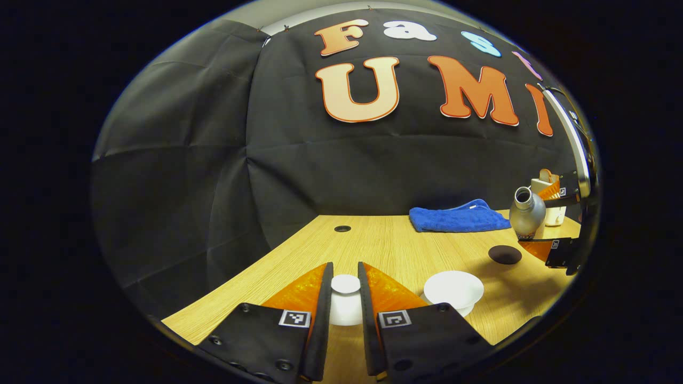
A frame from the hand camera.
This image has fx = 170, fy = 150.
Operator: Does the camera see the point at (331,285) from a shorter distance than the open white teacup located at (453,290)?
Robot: yes
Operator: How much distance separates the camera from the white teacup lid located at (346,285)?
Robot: It's roughly 0.108m from the lens.
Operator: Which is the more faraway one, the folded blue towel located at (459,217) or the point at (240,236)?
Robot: The farther one is the point at (240,236).
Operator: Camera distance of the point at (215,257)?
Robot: About 0.417m.
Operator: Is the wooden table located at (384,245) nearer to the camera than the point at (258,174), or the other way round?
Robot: The closer one is the wooden table located at (384,245).
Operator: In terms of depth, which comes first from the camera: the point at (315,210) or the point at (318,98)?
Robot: The point at (318,98) is closest.
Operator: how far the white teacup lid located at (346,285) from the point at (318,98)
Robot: Roughly 0.658m.
